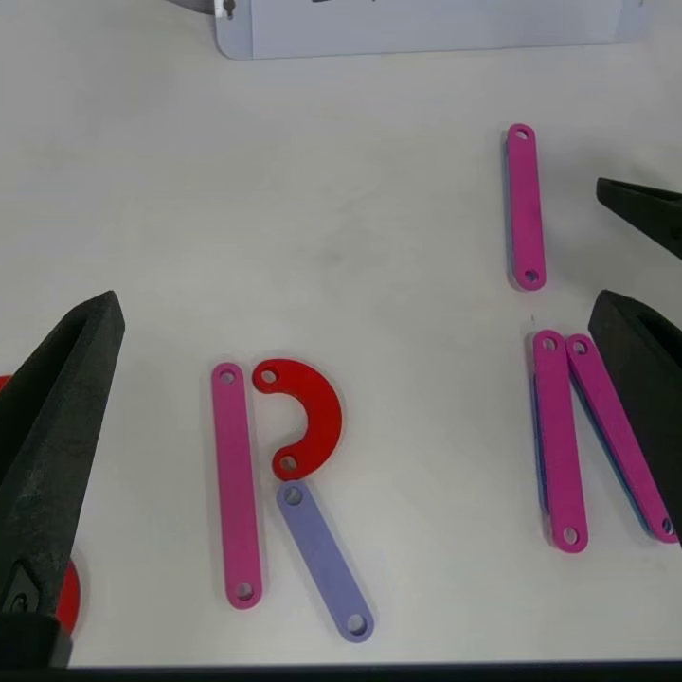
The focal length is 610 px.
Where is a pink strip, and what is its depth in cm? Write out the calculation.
Location: (233, 453)
Edge pixels: (228, 364), (245, 608)
Span in pixels = √((245 - 228)² + (608 - 364)²) = 245 px
Actual span ≈ 12.9 cm
Distance from the camera = focal length · actual span / span in pixels = 610 · 12.9 / 245 = 32.1 cm
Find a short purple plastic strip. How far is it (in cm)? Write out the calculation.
Location: (296, 503)
Edge pixels: (285, 483), (364, 640)
Span in pixels = √((364 - 285)² + (640 - 483)²) = 176 px
Actual span ≈ 8.8 cm
Distance from the camera = focal length · actual span / span in pixels = 610 · 8.8 / 176 = 30.5 cm
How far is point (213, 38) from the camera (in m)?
0.451
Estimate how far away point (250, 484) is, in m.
0.324
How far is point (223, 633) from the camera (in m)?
0.302
